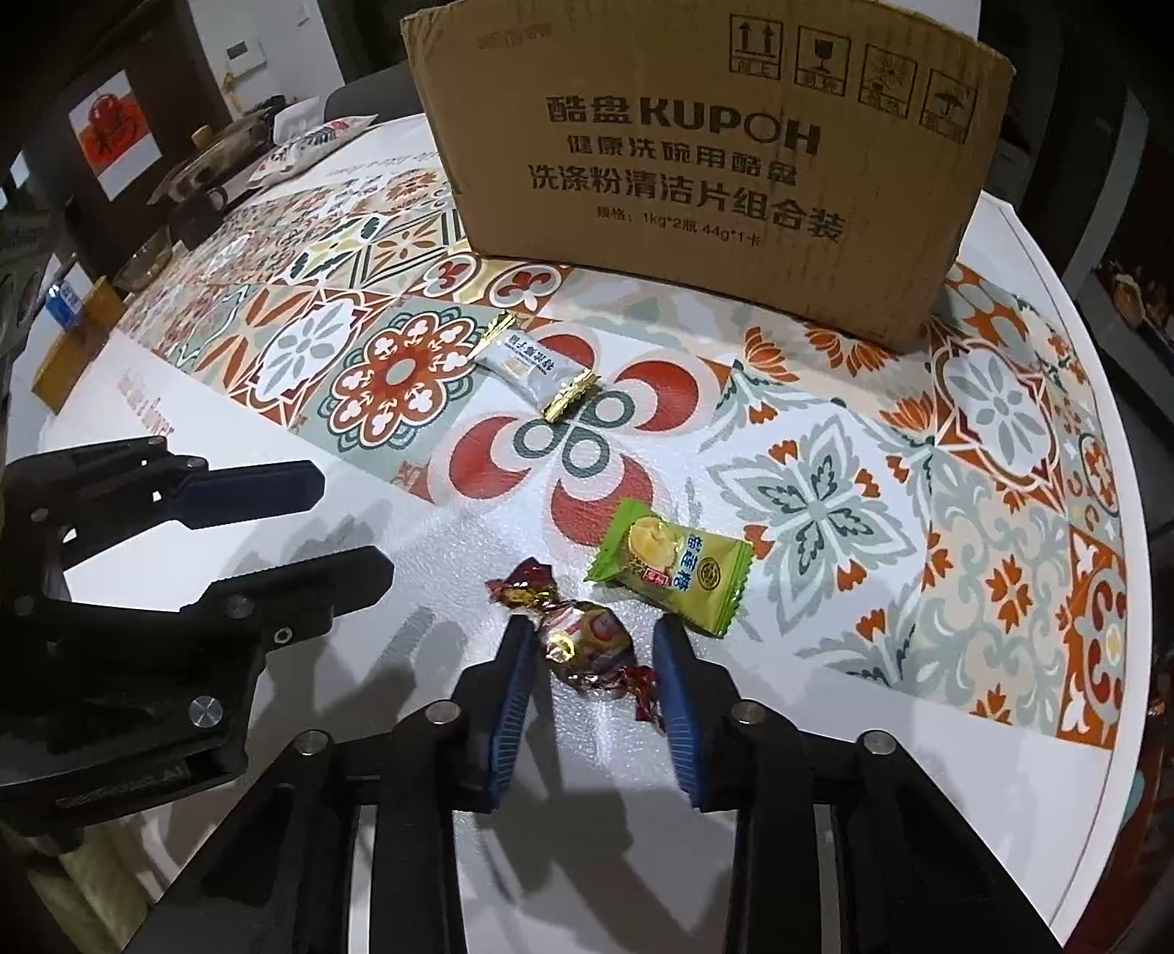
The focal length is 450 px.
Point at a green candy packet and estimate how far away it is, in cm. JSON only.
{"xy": [672, 566], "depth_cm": 12.4}
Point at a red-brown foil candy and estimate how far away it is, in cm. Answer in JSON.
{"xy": [588, 643], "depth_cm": 11.4}
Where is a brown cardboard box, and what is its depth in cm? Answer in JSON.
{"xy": [705, 169], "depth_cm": 13.3}
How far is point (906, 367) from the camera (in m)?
0.165
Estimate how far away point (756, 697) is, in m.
0.117
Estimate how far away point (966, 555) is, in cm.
12.5
